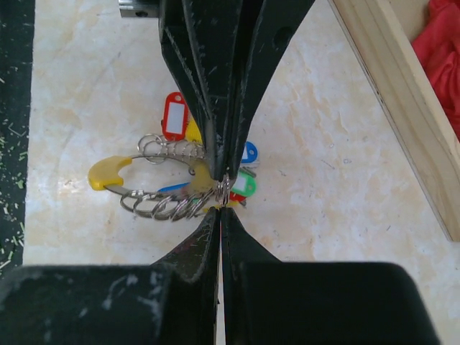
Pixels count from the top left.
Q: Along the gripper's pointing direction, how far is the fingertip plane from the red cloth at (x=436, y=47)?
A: 24.1 cm.
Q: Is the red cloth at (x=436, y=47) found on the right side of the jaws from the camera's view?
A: Yes.
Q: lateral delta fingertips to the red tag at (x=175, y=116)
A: Left: 4.7 cm.
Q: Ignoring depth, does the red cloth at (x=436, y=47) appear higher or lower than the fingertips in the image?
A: Higher.
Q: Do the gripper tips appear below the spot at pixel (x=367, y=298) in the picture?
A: No.
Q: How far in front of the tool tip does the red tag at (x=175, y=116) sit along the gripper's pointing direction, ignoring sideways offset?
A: 13.1 cm.
